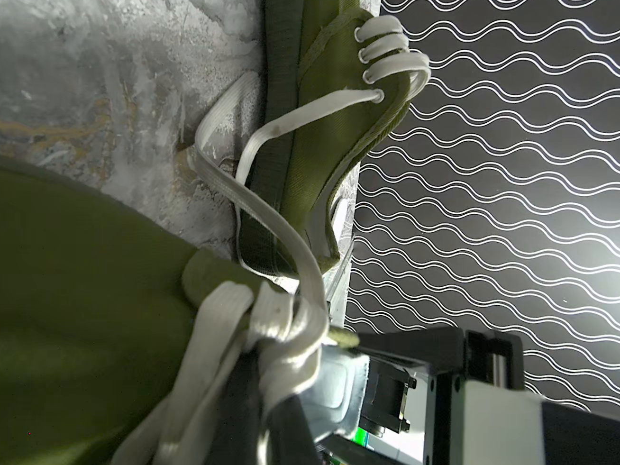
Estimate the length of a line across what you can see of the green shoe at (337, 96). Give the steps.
True span ≈ 8.7 cm
Endpoints: (267, 87), (408, 107)
Span in the image = √((408 - 267)² + (107 - 87)²) = 142 px
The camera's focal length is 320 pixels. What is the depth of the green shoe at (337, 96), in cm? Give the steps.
Distance = focal length · true span / span in the image = 320 · 8.7 / 142 = 19.6 cm
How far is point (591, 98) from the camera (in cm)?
48.1
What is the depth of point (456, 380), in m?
0.151
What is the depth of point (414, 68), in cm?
16.8
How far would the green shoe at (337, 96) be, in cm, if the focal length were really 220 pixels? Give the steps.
Distance = focal length · true span / span in the image = 220 · 8.7 / 142 = 13.5 cm
